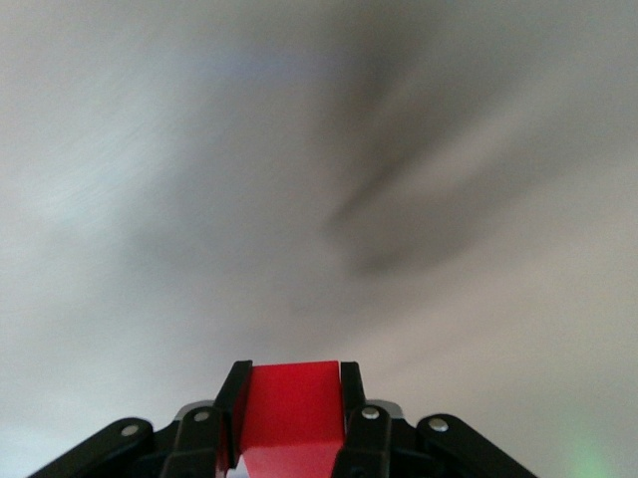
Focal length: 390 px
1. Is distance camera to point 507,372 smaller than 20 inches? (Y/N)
Y
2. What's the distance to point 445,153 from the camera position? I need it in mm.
157 millimetres
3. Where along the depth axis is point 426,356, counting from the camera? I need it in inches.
10.2 inches
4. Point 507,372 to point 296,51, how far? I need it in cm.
25.1 centimetres
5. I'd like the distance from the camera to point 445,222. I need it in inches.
7.1 inches
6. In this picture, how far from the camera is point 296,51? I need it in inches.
5.2 inches
